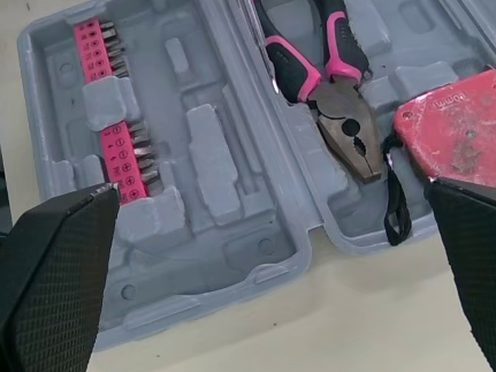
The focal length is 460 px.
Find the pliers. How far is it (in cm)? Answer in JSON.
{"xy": [346, 122], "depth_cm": 22.9}
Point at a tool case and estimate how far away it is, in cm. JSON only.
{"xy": [252, 177], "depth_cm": 22.9}
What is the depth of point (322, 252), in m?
0.221
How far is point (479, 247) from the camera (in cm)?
8.0
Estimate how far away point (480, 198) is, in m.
0.080
